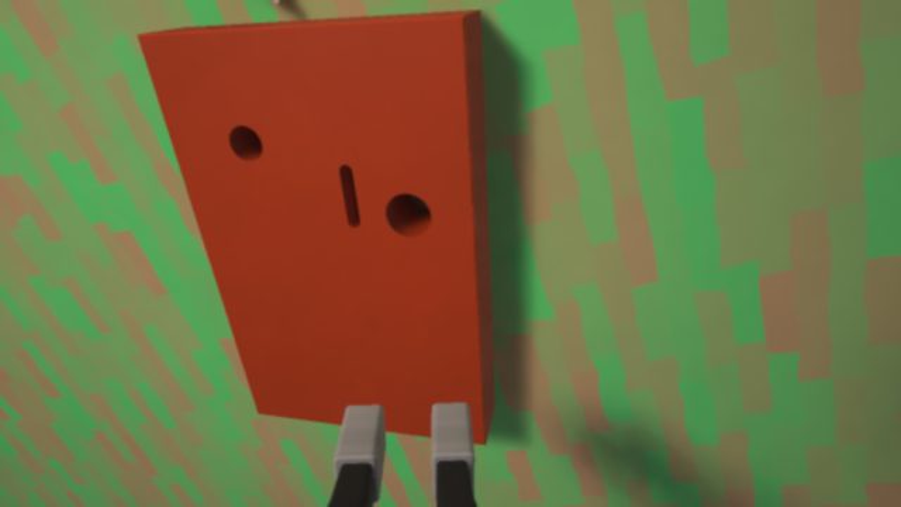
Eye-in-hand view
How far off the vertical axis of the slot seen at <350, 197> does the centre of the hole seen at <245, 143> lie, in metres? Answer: 0.034
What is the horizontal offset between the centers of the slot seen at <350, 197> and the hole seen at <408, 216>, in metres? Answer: 0.018
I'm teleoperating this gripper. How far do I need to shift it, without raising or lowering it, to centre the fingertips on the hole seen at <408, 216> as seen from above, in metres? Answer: 0.035
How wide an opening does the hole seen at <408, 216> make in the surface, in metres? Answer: 0.014
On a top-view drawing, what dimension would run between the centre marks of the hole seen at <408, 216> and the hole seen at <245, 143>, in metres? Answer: 0.052
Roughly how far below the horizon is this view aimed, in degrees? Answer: 59
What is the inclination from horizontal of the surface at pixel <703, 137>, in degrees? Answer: 0
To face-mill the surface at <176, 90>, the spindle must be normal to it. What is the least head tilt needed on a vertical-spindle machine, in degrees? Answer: 0
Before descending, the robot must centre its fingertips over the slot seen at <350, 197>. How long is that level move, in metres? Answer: 0.048
